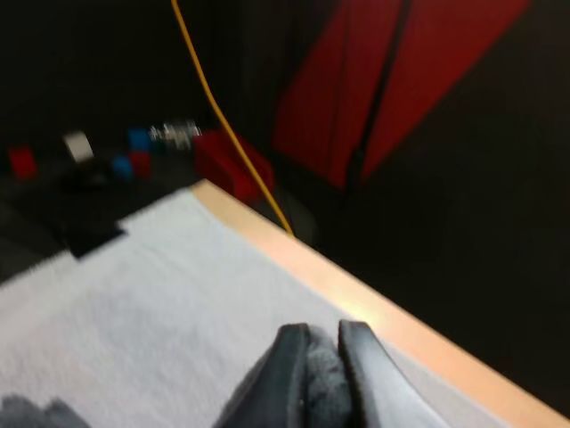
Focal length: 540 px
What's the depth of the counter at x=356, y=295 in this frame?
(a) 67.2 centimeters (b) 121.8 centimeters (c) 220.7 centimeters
a

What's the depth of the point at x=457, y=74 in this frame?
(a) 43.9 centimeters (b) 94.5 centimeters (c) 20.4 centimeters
b

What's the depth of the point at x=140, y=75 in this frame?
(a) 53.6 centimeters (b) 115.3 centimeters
b

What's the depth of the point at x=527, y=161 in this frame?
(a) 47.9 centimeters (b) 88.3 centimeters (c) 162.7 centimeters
b

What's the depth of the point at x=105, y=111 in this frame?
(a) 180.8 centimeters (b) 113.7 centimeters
b

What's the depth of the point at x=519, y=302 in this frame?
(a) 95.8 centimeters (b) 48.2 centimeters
a

